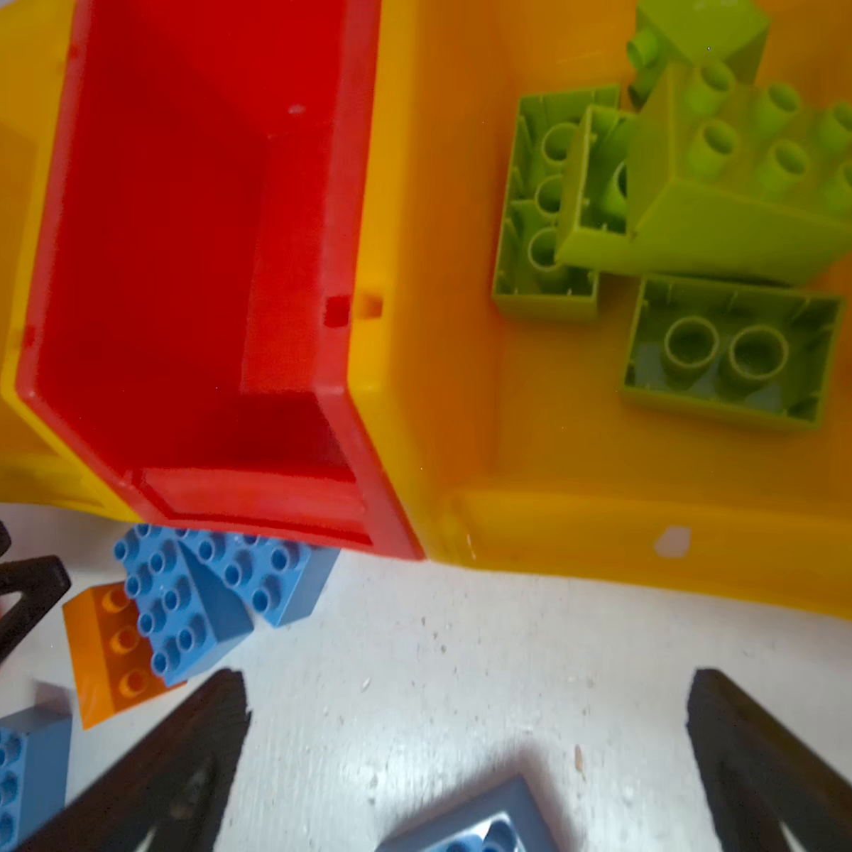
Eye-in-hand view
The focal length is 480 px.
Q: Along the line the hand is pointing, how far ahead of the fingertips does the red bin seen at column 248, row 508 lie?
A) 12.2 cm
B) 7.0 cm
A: B) 7.0 cm
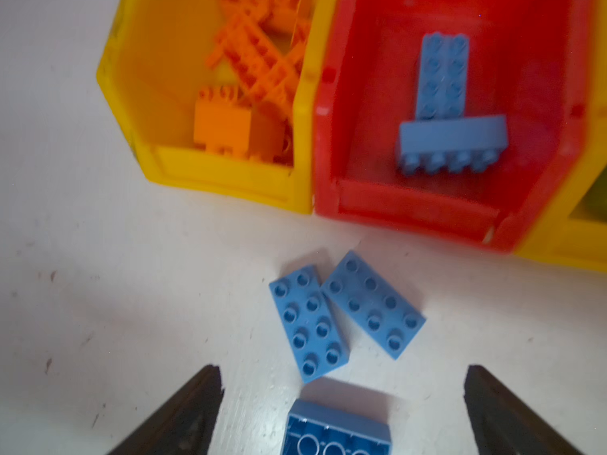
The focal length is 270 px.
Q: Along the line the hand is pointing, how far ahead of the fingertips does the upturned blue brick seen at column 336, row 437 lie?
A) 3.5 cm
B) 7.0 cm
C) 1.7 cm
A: A) 3.5 cm
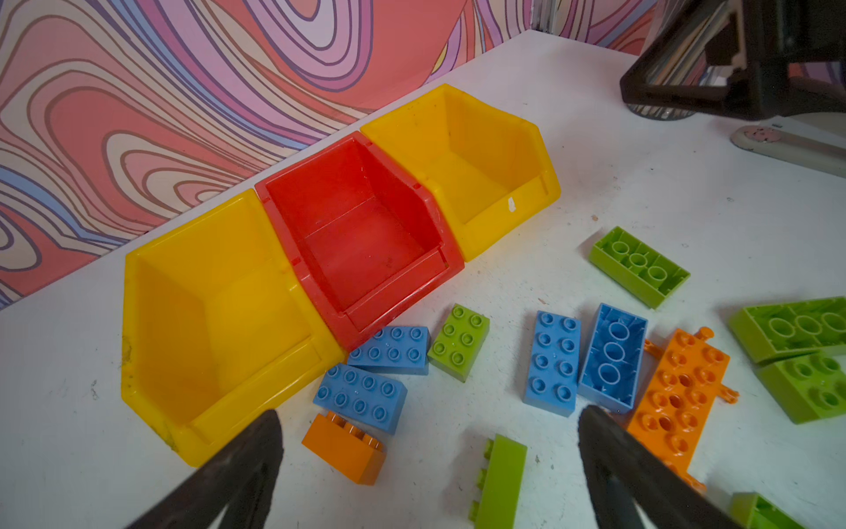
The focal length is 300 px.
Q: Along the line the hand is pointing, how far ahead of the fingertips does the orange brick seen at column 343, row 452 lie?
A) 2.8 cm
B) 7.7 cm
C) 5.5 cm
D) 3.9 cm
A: C) 5.5 cm
